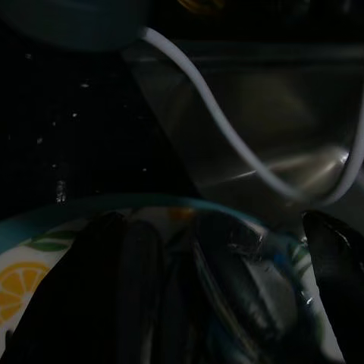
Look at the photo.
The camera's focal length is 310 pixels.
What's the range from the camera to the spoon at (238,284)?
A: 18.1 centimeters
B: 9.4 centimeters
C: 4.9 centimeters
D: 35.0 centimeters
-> B
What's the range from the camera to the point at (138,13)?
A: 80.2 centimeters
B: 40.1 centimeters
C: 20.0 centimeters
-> C
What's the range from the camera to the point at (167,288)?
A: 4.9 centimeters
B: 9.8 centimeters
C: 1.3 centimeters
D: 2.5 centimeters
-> B
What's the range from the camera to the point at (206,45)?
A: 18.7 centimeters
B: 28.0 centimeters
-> B
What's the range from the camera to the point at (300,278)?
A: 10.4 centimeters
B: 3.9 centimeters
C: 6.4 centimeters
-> A
